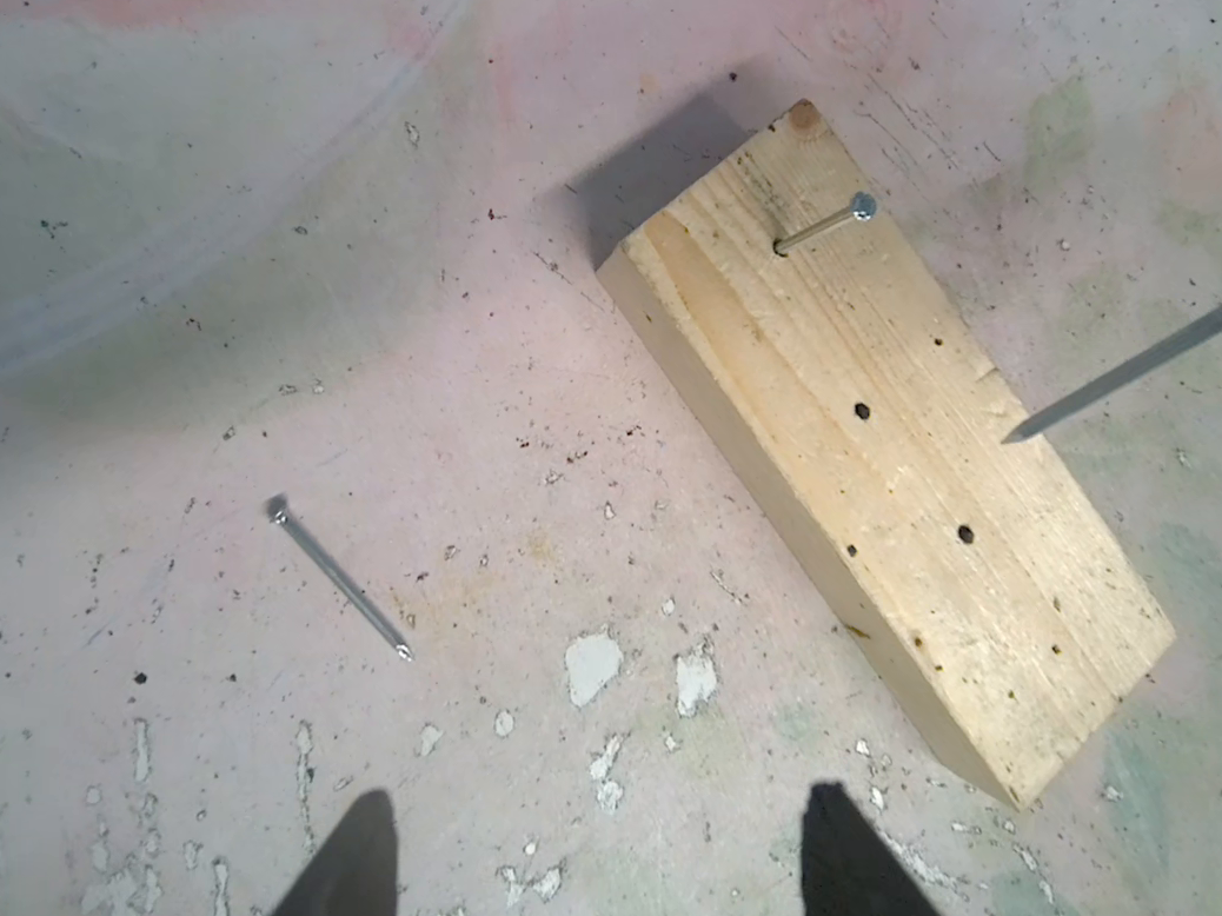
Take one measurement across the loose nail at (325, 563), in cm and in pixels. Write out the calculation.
True size ≈ 6.2 cm
Edge pixels: (271, 500), (408, 660)
Size in pixels = sqrt((408 - 271)^2 + (660 - 500)^2) = 211 px
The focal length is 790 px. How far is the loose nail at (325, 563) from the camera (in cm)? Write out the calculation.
Depth = focal length * true size / size in pixels = 790 * 6.2 / 211 = 23.2 cm
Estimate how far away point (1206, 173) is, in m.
0.326
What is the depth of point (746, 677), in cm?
26.4
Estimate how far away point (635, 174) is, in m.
0.277
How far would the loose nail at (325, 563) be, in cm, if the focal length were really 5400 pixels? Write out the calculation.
Depth = focal length * true size / size in pixels = 5400 * 6.2 / 211 = 158.7 cm
